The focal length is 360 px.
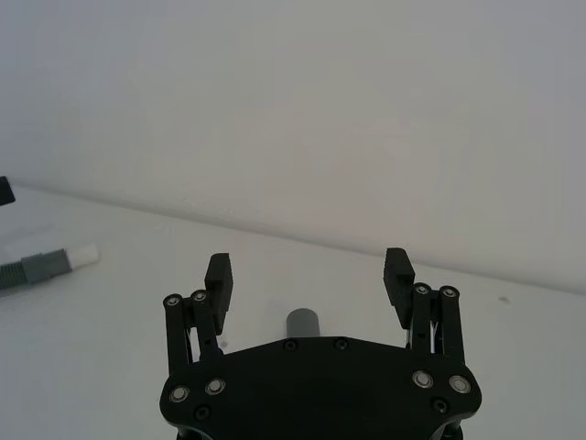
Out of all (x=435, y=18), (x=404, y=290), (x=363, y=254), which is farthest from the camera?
(x=363, y=254)

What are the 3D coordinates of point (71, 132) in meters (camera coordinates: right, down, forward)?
(-0.291, -0.117, 0.474)

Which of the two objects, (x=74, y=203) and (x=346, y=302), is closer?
(x=346, y=302)

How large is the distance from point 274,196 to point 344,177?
0.091 m

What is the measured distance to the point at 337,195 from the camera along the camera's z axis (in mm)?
415

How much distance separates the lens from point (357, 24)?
1.044 feet

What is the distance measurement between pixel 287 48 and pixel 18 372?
1.182 ft

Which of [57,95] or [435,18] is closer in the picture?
[435,18]

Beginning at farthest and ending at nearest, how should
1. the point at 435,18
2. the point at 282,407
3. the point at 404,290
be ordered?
the point at 435,18, the point at 404,290, the point at 282,407

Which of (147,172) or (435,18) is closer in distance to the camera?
(435,18)

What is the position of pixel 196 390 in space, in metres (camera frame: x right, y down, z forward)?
(-0.028, 0.050, 0.104)

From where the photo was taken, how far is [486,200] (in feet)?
1.214

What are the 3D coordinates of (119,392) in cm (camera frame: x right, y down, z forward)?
(-12.7, 12.7, 26.4)

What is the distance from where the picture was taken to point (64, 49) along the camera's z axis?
40.8 centimetres

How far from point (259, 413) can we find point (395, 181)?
12.98 inches

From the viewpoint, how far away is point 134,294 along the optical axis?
13.64 inches

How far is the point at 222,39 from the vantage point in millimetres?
368

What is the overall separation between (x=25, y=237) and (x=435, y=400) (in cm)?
48.0

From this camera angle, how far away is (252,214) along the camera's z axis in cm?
46.2

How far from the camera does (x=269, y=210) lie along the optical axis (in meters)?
0.451

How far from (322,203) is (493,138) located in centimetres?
18.6

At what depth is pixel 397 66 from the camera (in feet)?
1.071

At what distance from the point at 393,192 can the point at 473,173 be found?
8.2 cm
